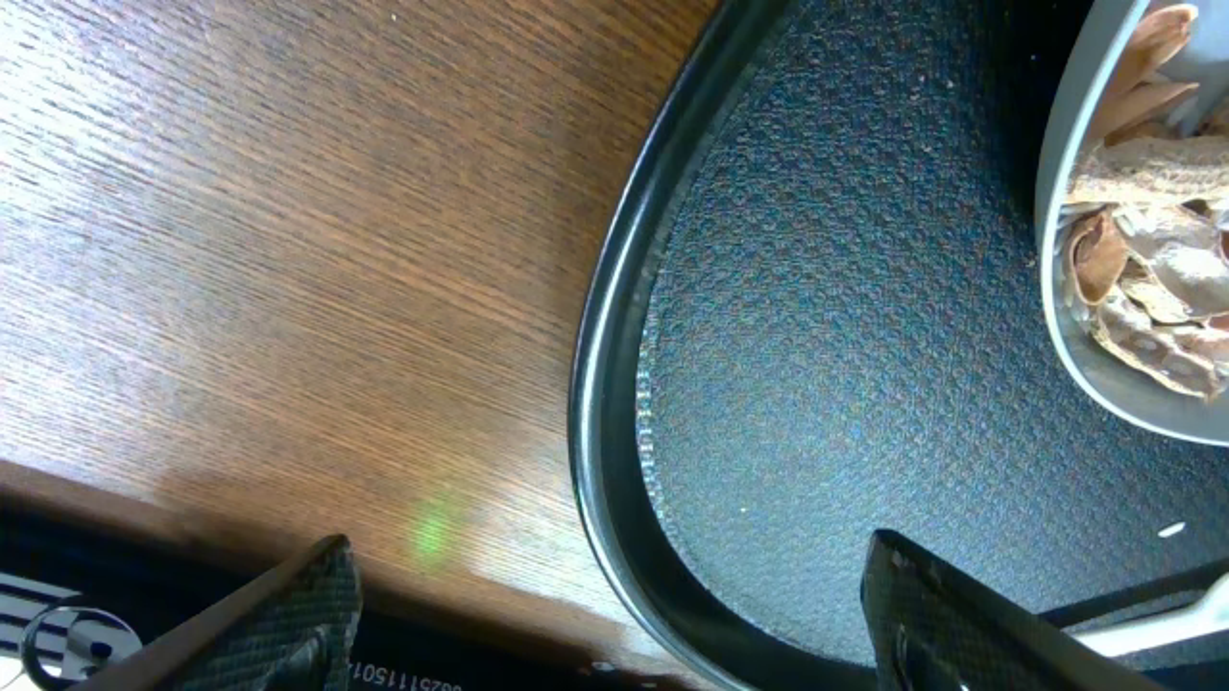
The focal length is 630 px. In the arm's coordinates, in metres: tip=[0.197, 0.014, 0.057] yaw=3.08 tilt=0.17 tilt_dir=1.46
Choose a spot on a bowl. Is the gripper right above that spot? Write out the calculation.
Bowl: at (1172, 413)
Where the gripper would land: (615, 338)
Gap right in the image ~ 0.137 m
Gap up in the image ~ -0.019 m
Image right, in the arm's axes = (cos(yaw), sin(yaw)) = (cos(3.08), sin(3.08)) = (-0.998, 0.062)
Image up, in the arm's axes = (-sin(yaw), cos(yaw)) = (-0.062, -0.998)
Move = gap right * image right + gap up * image up = 0.137 * (-0.998, 0.062) + (-0.019) * (-0.062, -0.998) = (-0.136, 0.027) m
Target = tip + move = (0.197, 0.014) + (-0.136, 0.027) = (0.061, 0.041) m
Distance to move = sqrt((-0.136)**2 + 0.027**2) = 0.139 m
Lined up (within 0.02 m)? 0.139 >= 0.02, so no
